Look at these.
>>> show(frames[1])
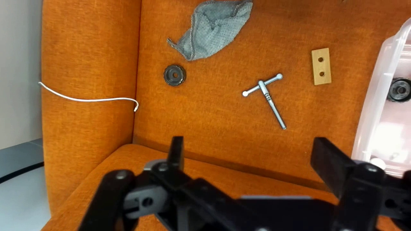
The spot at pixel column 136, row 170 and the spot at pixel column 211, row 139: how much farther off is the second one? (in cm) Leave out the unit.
9.7
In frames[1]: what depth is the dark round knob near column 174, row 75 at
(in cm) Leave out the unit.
69.9
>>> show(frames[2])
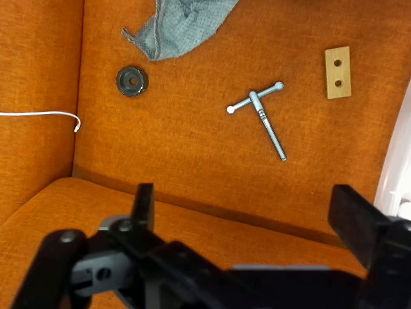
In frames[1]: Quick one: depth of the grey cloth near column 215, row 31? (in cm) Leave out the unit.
62.4
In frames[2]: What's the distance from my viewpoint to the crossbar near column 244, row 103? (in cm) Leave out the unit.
64.9
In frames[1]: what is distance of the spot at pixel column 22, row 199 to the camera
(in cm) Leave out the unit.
94.5
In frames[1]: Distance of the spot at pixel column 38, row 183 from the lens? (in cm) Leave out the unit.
103.6
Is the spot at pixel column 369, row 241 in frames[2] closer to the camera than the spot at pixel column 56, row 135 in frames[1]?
yep
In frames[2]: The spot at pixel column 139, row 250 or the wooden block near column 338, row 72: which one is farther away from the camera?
wooden block near column 338, row 72
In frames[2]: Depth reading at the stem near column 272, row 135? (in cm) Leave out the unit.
65.5
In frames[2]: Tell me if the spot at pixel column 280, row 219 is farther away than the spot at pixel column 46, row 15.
yep
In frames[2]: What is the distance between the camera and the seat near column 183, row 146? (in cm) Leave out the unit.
69.0
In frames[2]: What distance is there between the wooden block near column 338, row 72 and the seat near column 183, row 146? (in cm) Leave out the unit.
32.6
